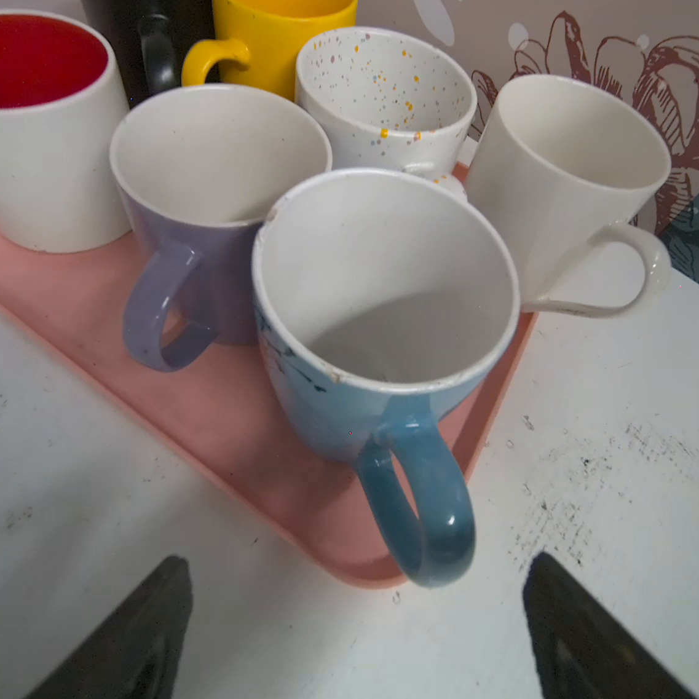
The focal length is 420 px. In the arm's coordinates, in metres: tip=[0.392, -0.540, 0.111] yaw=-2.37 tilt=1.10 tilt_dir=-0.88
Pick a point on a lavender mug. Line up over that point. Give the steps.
Lavender mug: at (208, 231)
Where the gripper would land: (317, 610)
Error right in the picture ≈ -0.051 m
Error up in the picture ≈ 0.100 m
Picture right, in the arm's axes = (cos(yaw), sin(yaw)) = (cos(-2.37), sin(-2.37)) = (-0.717, -0.697)
Picture up, in the arm's axes = (-sin(yaw), cos(yaw)) = (0.697, -0.717)
Move = error right × picture right + error up × picture up = -0.051 × (-0.717, -0.697) + 0.100 × (0.697, -0.717) = (0.106, -0.036) m
Target = tip + move = (0.392, -0.540) + (0.106, -0.036) = (0.498, -0.576) m
Distance to move = √(0.106² + (-0.036)²) = 0.112 m
Lined up already (within 0.02 m)? 0.112 ≥ 0.02, so no
